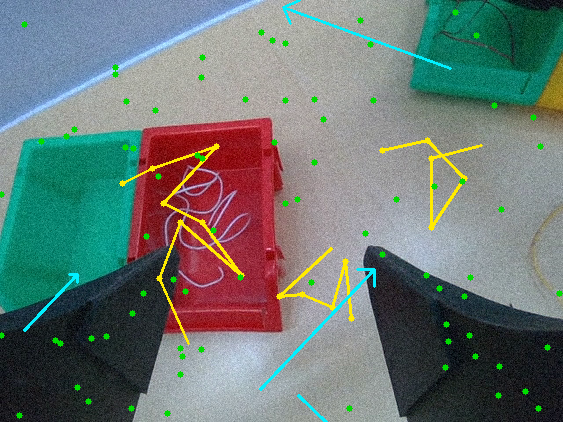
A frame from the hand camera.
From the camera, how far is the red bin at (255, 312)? 283 millimetres or so.
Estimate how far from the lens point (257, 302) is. Point (257, 302) sits about 324 millimetres away.
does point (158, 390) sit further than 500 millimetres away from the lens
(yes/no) No.
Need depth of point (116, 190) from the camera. Approximately 380 millimetres.
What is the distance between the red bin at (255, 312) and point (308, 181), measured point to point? About 149 millimetres, straight-line.
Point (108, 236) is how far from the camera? It's 364 millimetres away.
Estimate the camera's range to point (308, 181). 363 millimetres.
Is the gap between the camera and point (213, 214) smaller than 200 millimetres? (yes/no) No.
